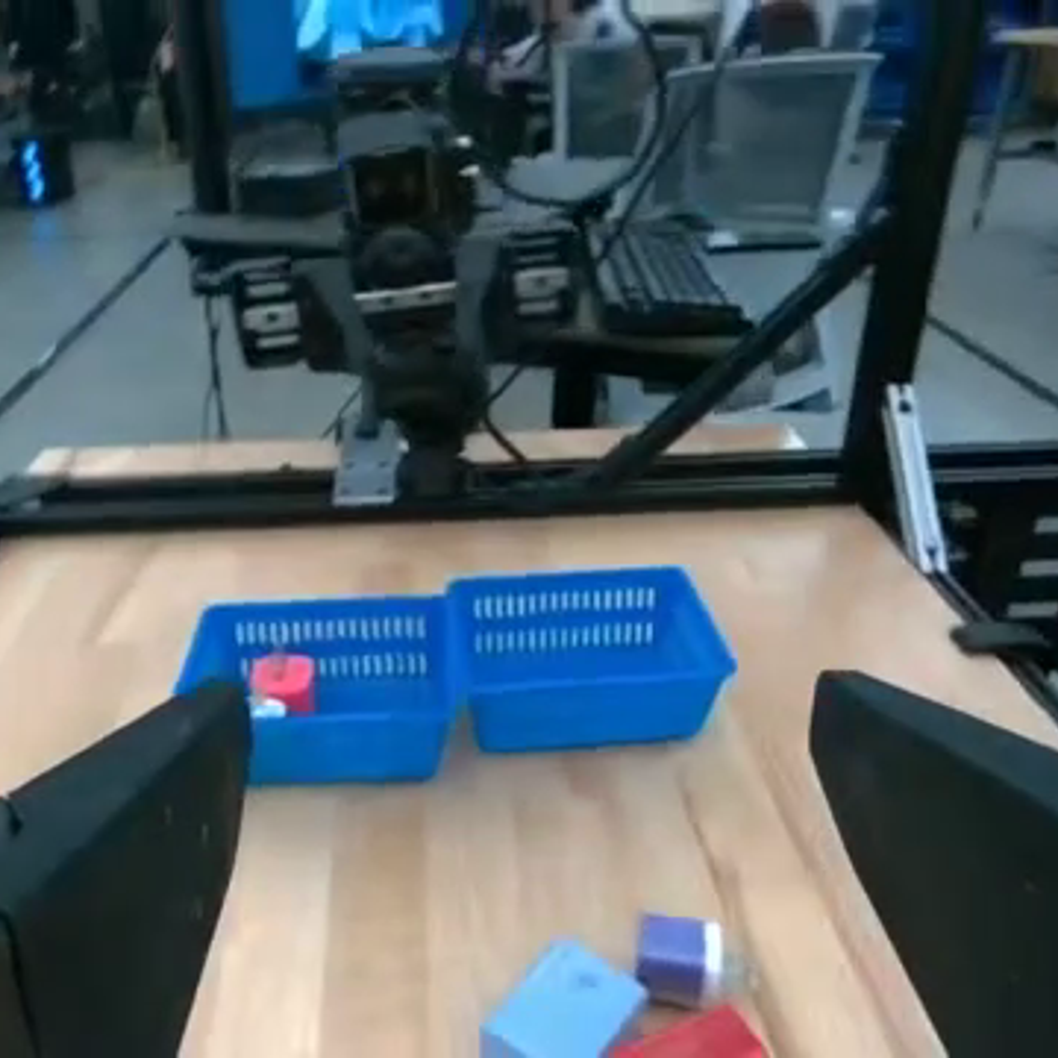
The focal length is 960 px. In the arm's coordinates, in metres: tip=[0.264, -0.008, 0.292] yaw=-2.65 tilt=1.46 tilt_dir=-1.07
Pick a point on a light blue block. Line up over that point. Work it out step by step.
Light blue block: at (565, 1015)
Going straight down, the gripper lands: below the picture
Offset right in the picture ≈ 0.029 m
Offset up in the picture ≈ 0.160 m
Picture right, in the arm's axes = (cos(yaw), sin(yaw)) = (cos(-2.65), sin(-2.65)) = (-0.882, -0.472)
Picture up, in the arm's axes = (-sin(yaw), cos(yaw)) = (0.472, -0.882)
Move = offset right × picture right + offset up × picture up = 0.029 × (-0.882, -0.472) + 0.160 × (0.472, -0.882) = (0.050, -0.155) m
Target = tip + move = (0.264, -0.008) + (0.050, -0.155) = (0.314, -0.163) m
Length of the move = √(0.050² + (-0.155)²) = 0.163 m
Lined up already (within 0.02 m)? 0.163 ≥ 0.02, so no
